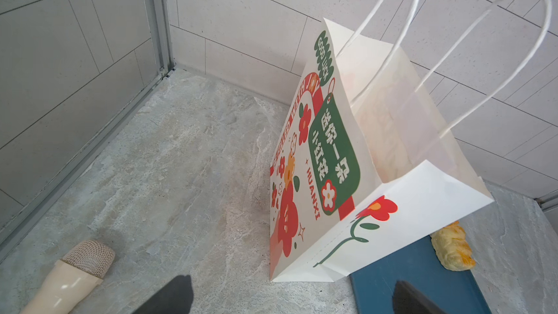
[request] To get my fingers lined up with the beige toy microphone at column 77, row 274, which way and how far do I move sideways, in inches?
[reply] 9.7 inches left
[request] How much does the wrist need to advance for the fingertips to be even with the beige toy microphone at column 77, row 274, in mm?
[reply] Around 111 millimeters
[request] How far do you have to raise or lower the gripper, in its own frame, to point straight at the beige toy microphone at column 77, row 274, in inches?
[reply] 5.2 inches down
